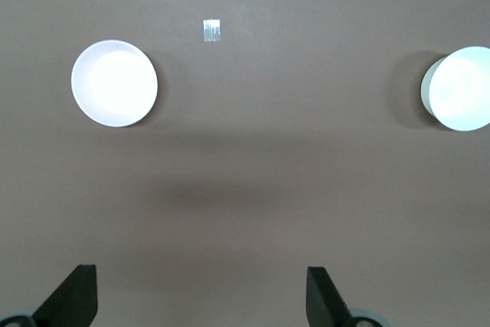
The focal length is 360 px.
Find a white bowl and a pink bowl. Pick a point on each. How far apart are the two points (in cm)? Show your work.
White bowl: pixel (466, 88), depth ≈ 53.7 cm
Pink bowl: pixel (113, 83), depth ≈ 53.3 cm
Difference in the image plane ≈ 53.6 cm
Depth difference = 53.7 - 53.3 = 0.4 cm
Straight-line distance = sqrt(difference in the image plane^2 + depth difference^2) = sqrt(53.6^2 + 0.4^2) = 53.6 cm
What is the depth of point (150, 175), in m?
0.568
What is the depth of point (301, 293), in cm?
61.6
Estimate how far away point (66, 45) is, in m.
0.524
